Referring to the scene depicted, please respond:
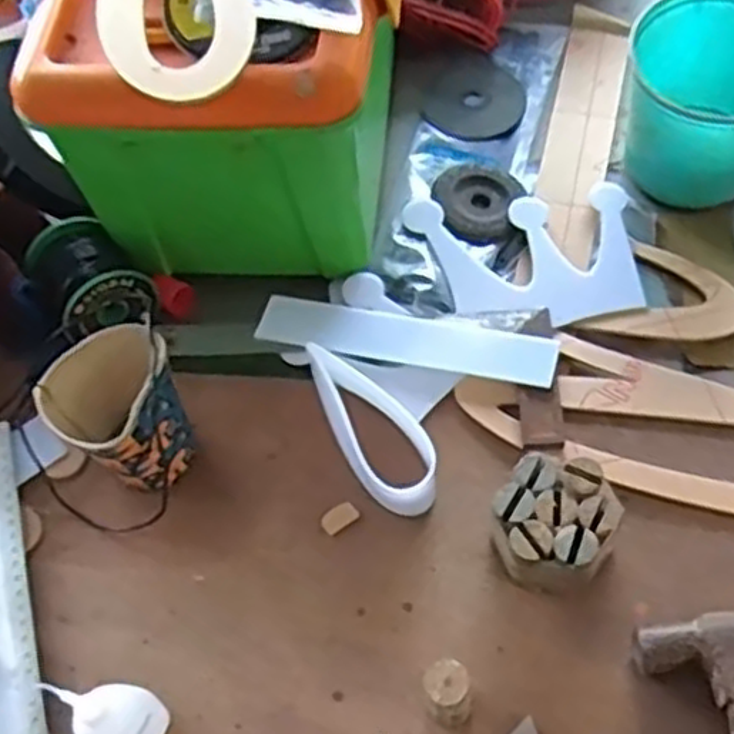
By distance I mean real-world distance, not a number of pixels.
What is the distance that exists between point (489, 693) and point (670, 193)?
40.9 cm

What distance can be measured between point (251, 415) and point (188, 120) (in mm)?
196

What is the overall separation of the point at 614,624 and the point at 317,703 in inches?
7.21

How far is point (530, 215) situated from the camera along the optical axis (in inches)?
27.53

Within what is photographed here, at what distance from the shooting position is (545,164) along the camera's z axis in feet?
2.44

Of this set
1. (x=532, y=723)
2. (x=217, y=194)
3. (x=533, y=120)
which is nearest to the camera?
(x=532, y=723)

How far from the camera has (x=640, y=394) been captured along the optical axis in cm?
60.3

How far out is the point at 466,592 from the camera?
0.55m

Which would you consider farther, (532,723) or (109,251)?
(109,251)

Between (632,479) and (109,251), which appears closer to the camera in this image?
(632,479)

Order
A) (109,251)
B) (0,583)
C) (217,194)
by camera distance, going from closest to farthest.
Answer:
1. (0,583)
2. (217,194)
3. (109,251)

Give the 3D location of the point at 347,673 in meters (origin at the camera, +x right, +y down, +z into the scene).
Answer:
(-0.012, 0.182, 0.527)

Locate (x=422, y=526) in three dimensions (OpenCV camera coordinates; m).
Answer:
(0.036, 0.103, 0.577)

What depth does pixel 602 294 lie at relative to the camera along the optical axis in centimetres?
65.5

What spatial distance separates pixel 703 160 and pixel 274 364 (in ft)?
1.12

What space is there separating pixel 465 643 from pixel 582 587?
8.0cm

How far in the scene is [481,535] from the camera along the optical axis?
1.861 feet

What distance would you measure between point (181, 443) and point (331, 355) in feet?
0.37

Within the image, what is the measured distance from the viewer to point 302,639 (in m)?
0.54

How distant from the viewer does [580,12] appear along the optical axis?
82.0 centimetres

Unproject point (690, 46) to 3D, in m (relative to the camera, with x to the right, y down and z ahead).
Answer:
(0.243, -0.238, 0.697)

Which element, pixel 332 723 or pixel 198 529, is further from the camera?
pixel 198 529

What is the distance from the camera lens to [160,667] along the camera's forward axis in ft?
1.77
